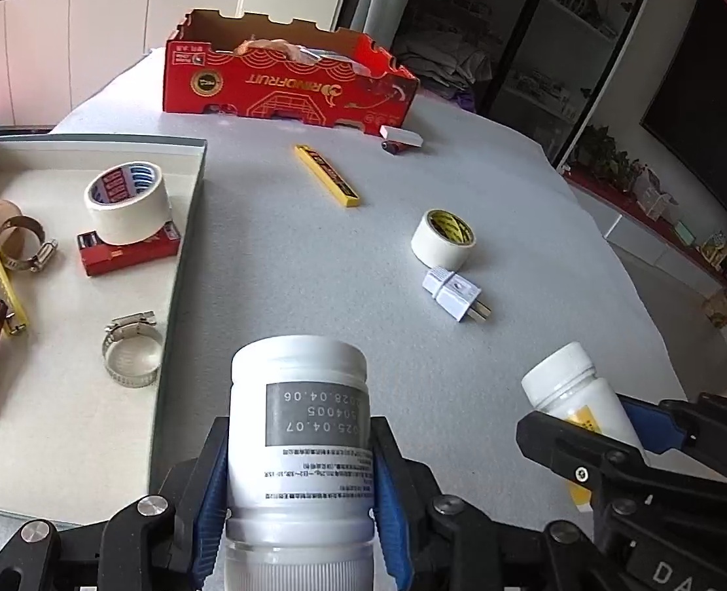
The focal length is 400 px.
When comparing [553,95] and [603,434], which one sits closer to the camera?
[603,434]

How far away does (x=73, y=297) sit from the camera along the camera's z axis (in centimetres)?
19.1

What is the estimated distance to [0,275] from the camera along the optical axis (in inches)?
6.32

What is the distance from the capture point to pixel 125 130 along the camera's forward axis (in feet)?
1.100

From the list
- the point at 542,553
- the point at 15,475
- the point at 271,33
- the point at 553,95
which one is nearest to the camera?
the point at 542,553

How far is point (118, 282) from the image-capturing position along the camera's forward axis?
21.1cm

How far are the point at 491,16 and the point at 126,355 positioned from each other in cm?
163.1

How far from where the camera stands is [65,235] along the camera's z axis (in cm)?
21.9

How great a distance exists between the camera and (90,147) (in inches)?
10.25

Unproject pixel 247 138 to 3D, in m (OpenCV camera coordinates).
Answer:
(-0.115, -0.165, 0.383)

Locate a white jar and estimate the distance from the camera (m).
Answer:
(298, 458), 0.084 m

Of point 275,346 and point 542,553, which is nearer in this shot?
point 542,553

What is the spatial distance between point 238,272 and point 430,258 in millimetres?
153

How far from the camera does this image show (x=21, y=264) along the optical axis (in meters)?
0.178

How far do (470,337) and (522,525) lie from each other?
13.8 centimetres

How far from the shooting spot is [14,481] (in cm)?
11.7

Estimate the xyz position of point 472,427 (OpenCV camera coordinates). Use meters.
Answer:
(0.071, 0.080, 0.237)

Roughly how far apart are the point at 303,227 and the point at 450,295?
0.124 m
